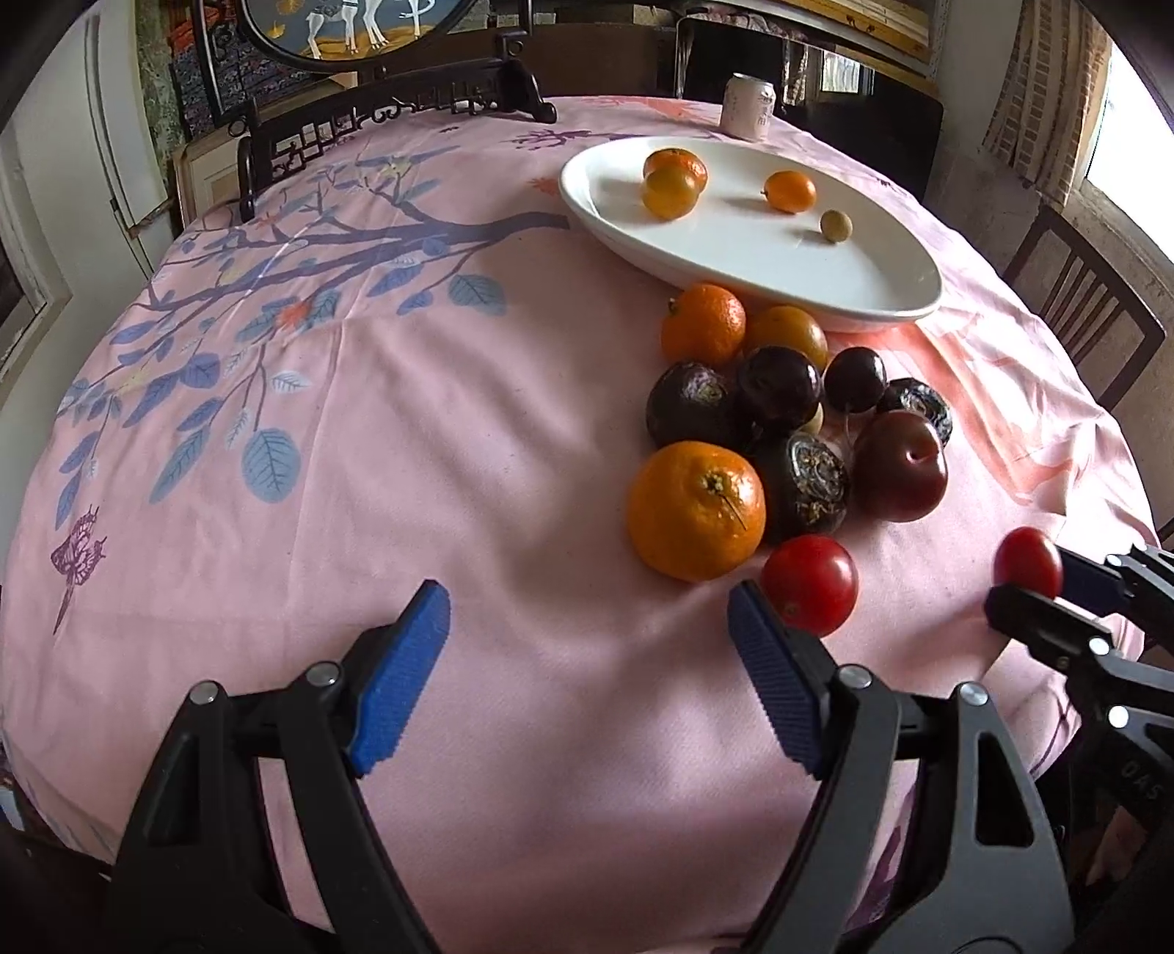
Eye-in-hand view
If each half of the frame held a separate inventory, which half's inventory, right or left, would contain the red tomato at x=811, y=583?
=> right
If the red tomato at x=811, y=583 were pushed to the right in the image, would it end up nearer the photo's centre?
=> no
